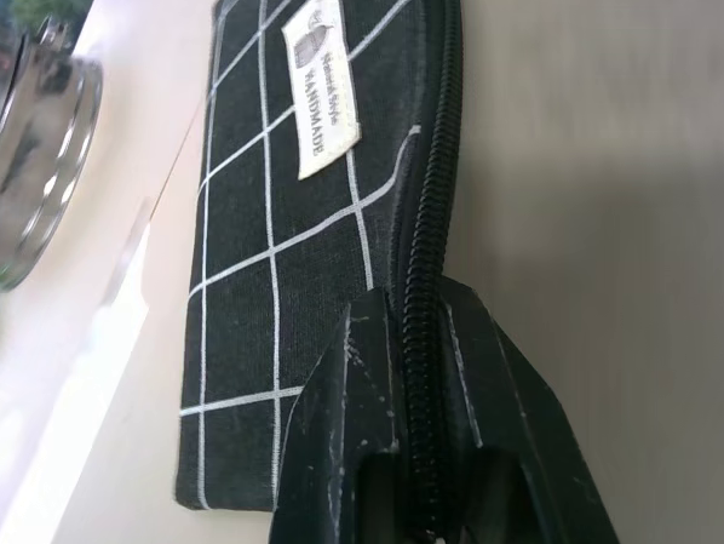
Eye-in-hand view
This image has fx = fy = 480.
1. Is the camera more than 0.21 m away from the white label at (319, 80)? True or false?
false
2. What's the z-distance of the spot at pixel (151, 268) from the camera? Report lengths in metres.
0.252
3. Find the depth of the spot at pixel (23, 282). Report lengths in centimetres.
40.8
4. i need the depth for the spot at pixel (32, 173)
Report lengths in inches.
14.5
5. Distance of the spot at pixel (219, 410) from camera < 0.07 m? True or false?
false
